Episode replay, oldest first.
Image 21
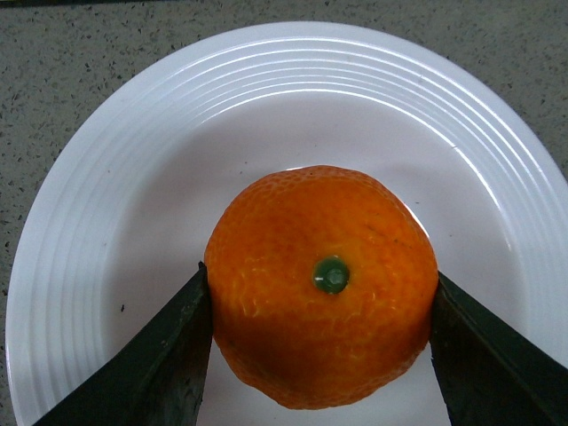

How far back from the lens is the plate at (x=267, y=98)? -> 15 centimeters
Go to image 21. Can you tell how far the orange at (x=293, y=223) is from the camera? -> 8 centimeters
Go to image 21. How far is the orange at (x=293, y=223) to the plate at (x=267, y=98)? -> 8 centimeters
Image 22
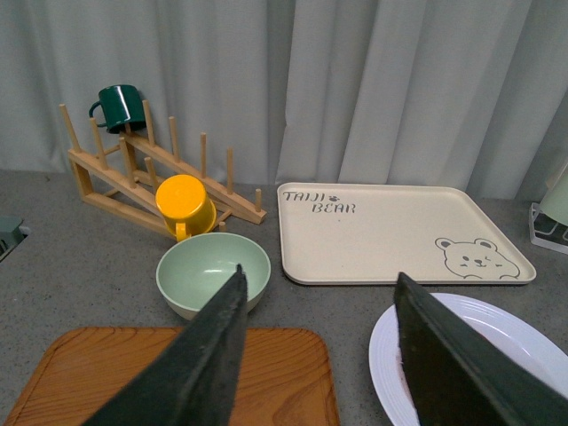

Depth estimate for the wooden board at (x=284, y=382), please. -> 36 centimeters
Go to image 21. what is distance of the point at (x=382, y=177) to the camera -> 16 centimeters
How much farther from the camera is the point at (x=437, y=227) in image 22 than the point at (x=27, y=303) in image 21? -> 53 centimeters
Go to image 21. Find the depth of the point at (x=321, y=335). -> 8 centimeters
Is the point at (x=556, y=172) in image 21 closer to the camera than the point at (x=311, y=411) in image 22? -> yep
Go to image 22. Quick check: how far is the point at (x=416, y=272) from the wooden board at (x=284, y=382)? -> 28 centimeters
